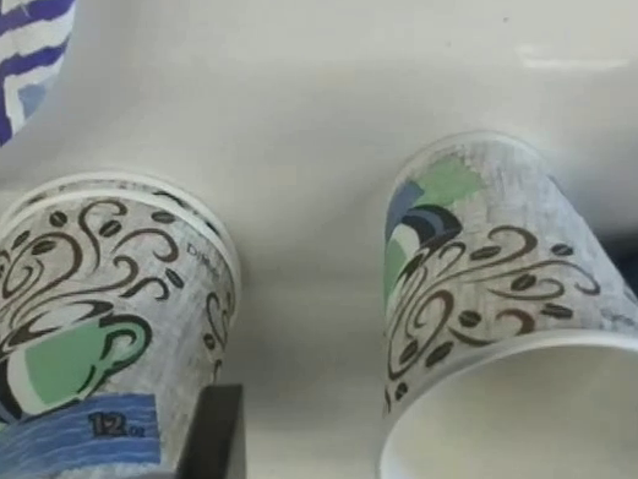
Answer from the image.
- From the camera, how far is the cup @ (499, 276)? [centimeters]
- Around 23.3 centimeters.
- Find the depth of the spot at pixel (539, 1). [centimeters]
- I'd estimate 28.2 centimeters.
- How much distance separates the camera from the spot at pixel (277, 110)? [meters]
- Depth: 0.299 meters.
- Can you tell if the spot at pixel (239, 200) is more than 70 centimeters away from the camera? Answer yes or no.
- No
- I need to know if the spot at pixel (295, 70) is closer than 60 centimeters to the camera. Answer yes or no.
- Yes
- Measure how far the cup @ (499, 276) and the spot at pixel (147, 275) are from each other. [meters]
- 0.112 meters or so.
